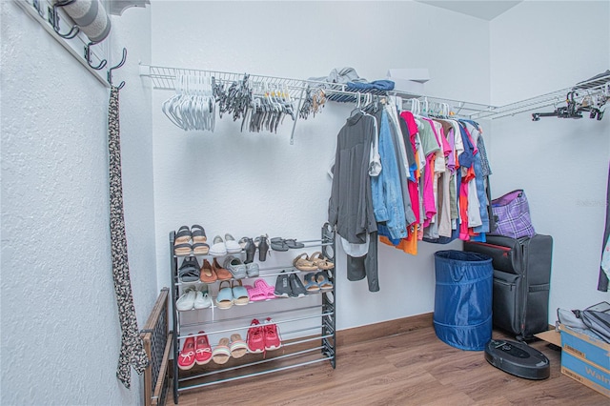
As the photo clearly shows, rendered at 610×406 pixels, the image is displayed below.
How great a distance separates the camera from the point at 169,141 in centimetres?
165

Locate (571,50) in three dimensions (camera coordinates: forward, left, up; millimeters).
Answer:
(1979, -1915, 1093)

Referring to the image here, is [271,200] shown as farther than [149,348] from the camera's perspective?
Yes

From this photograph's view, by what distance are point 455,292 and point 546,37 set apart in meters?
2.08

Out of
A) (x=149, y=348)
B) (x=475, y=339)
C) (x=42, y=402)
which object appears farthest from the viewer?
(x=475, y=339)

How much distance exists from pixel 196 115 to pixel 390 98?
113 cm

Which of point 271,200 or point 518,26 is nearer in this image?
point 271,200

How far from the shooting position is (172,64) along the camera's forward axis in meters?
1.64

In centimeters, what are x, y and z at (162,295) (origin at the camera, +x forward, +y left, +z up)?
(158, 82, -53)

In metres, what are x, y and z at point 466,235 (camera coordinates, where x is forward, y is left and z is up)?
(1.73, -1.01, -0.21)

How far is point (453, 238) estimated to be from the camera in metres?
1.75

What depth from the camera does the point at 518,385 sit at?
1.61m

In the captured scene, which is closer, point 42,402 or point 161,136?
point 42,402

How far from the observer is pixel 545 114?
184 cm

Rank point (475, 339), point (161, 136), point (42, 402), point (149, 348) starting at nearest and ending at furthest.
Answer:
point (42, 402)
point (149, 348)
point (161, 136)
point (475, 339)

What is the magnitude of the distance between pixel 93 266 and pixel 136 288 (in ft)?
1.42

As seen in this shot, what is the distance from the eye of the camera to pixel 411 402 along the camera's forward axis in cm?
150

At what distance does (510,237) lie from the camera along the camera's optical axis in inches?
80.7

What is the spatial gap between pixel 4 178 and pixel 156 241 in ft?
4.06

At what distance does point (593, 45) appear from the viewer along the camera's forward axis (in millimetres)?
1869

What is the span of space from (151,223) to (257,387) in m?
1.14

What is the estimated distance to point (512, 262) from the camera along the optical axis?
78.6 inches

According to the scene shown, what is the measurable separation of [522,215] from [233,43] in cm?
240
